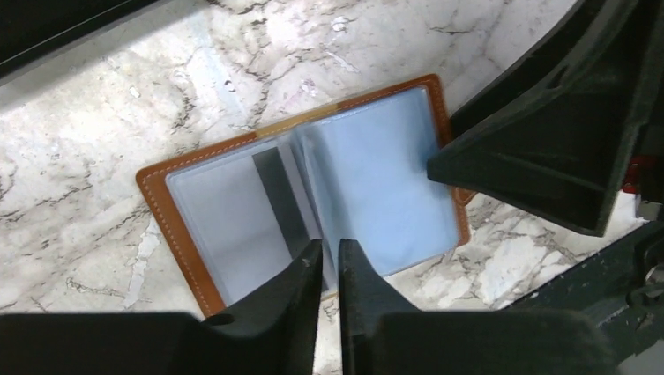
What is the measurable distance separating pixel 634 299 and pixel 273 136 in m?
0.32

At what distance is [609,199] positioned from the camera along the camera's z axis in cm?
13.1

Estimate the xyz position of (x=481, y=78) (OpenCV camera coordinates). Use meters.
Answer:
(0.086, -0.062, 0.217)

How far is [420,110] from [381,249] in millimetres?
78

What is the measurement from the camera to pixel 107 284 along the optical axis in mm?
188

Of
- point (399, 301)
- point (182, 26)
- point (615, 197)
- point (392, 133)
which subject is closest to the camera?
point (399, 301)

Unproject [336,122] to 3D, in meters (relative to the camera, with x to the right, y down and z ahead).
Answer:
(0.002, -0.032, 0.188)

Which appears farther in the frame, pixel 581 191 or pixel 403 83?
pixel 403 83

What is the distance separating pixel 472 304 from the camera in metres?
0.26

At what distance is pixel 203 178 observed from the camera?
0.19 meters

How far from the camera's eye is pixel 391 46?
0.20 meters

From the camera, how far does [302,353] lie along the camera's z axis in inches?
3.73

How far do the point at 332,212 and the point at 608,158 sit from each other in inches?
4.88

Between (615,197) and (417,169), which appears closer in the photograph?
(615,197)

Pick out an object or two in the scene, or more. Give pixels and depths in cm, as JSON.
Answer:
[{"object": "card holder", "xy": [211, 214], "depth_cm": 19.4}]

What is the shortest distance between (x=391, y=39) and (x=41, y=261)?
0.20m

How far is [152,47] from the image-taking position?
0.557 feet

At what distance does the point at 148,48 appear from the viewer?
6.67 inches
